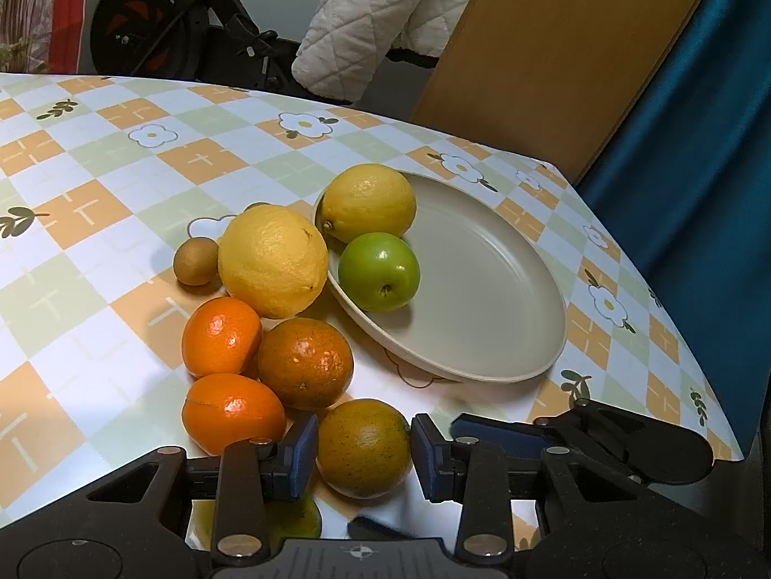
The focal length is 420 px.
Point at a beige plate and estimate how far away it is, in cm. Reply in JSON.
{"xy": [488, 312], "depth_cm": 28.8}
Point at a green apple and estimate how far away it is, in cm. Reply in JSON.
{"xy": [379, 275], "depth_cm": 22.3}
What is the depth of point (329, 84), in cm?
73.4
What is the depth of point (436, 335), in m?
0.258
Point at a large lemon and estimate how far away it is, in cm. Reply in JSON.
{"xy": [274, 254], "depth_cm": 18.7}
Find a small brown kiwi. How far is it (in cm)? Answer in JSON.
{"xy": [196, 257], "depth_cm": 20.7}
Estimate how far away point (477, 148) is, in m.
0.515
